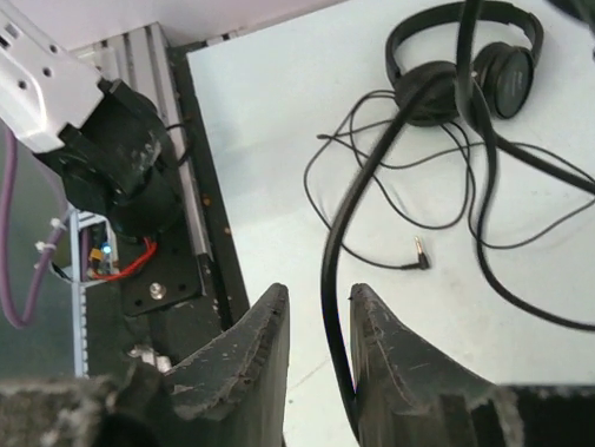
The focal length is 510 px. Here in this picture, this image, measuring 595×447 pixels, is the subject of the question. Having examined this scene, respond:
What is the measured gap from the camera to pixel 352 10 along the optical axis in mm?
619

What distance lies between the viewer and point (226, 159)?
0.529 metres

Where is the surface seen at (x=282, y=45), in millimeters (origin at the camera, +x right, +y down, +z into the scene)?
(-18, -212, 609)

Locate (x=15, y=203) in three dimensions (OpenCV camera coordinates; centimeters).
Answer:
(-30.0, -2.1, 55.2)

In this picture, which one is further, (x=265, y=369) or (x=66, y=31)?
(x=66, y=31)

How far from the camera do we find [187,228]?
0.481 metres

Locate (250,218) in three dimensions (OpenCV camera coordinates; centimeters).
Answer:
(-4.4, -0.4, 48.4)

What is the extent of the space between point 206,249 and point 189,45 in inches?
12.96

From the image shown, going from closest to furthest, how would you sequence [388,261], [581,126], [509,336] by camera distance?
[509,336] → [388,261] → [581,126]

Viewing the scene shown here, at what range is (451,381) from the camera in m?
0.076

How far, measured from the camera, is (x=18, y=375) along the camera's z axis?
44.0cm

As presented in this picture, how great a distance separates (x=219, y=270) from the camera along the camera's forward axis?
18.44 inches

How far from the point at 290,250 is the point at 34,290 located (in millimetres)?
240

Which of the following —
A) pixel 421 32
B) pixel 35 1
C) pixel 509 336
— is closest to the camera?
pixel 509 336

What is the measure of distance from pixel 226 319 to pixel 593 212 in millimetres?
325

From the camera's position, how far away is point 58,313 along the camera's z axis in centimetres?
46.7

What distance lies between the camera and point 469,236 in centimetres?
42.9

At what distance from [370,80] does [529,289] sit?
279 millimetres

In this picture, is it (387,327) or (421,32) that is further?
(421,32)

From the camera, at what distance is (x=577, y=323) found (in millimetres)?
373

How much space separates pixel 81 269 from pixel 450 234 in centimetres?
34.3

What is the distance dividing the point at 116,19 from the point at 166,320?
42.8 centimetres
